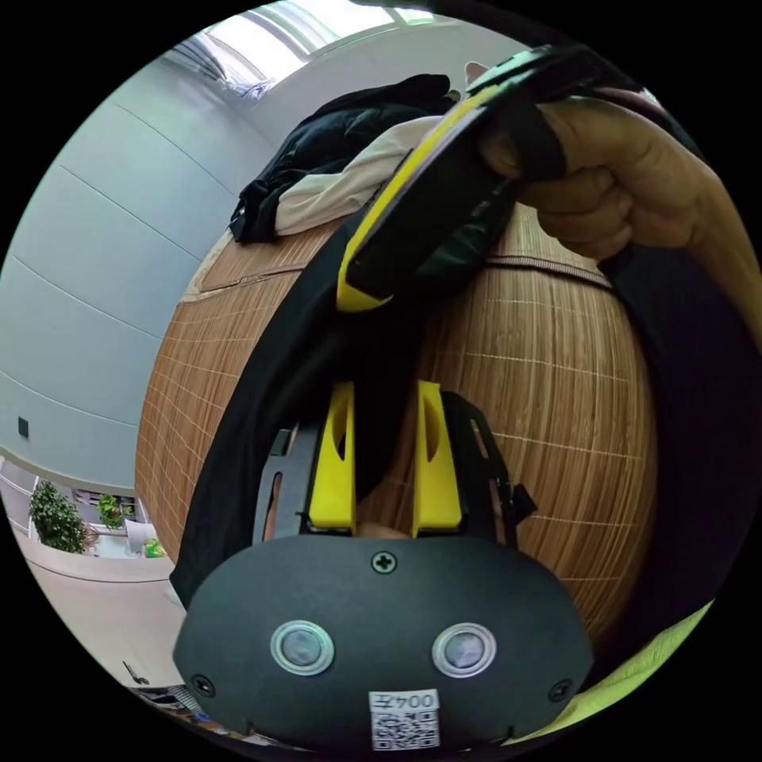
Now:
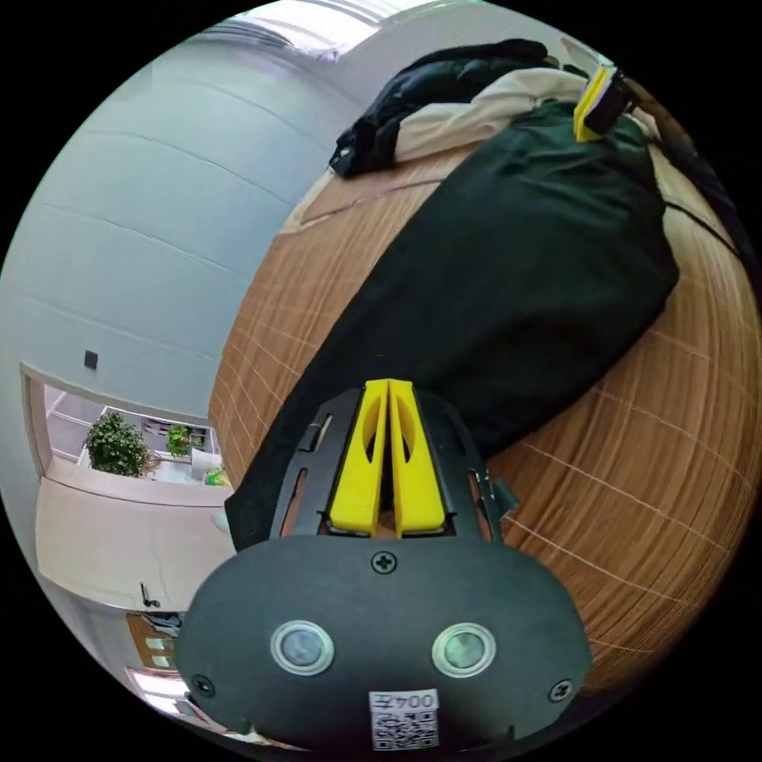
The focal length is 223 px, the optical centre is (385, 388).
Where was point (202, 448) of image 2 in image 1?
[134, 519]
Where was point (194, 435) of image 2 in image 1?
[123, 504]
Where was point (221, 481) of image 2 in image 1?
[160, 552]
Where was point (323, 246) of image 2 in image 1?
[214, 330]
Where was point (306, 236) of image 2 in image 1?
[204, 307]
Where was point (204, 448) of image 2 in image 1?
[136, 518]
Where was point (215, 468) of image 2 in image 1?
[151, 539]
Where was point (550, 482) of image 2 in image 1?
hidden
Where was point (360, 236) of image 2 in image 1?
[240, 329]
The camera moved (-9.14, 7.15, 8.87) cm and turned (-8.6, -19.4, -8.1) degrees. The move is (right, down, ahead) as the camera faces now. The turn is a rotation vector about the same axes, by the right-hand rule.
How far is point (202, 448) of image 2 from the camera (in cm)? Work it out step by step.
In image 1: (134, 519)
Lens distortion: too large to triangulate
Depth by eye ≈ 285.2 cm
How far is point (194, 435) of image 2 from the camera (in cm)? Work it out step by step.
In image 1: (123, 504)
Lens distortion: too large to triangulate
Depth by eye ≈ 290.7 cm
